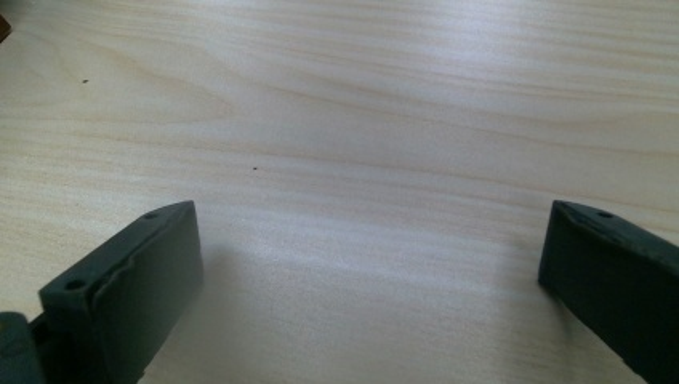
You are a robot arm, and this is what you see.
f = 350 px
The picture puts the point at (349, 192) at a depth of 4.3 inches.
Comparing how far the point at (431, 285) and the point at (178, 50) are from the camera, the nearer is the point at (431, 285).
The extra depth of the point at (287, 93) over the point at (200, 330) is 1.4 inches.
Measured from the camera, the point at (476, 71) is 5.2 inches away.
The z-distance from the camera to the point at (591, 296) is 2.8 inches.
